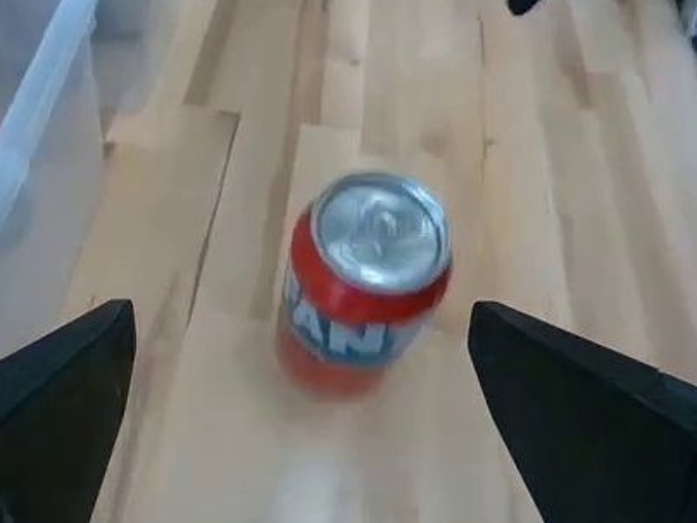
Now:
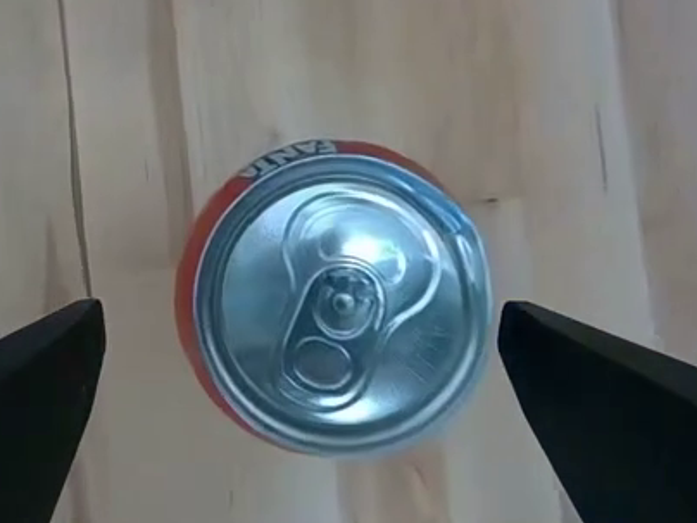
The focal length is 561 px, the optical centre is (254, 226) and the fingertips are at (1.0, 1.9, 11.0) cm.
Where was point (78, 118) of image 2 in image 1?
[218, 215]
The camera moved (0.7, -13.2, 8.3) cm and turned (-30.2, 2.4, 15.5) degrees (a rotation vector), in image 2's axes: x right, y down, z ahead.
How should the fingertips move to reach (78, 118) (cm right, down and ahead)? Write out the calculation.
Match in image 1: (218, 215)
Lens distortion: small
With the camera's turn undone = (218, 215) rotated by (30.2, -2.4, -15.5) degrees = (139, -95)
Disparity in y = -95 - 118 = -213 px
Pixels from centre = -95 - 226 = -321 px
Depth = (focal length · move down - pixels from centre · move ahead) / disparity = (561 · (-13.2) - (-321) · 8.3) / (-213) = (-7405.2 - (-2664.3)) / (-213) = -4740.9 / (-213) = 22.3 cm
Right of the camera = (x - centre x) · depth / focal length = (78 - 254) · 22.3 / 561 = -7.0 cm
Down from the camera = (y - centre y) · depth / focal length = (118 - 226) · 22.3 / 561 = -4.3 cm
Offset = (right, down, depth) - fingertips = (-7.0, -4.3, 22.3) - (1.0, 1.9, 11.0) = (-8.0, -6.2, 11.3) cm
If I closed now, would that point be between the fingertips? no
